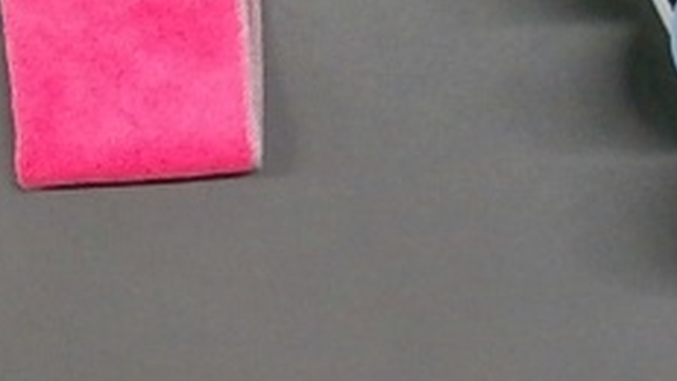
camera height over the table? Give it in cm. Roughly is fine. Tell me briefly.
It's 58cm up.
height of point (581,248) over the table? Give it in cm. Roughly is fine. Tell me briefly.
It's 0cm up.
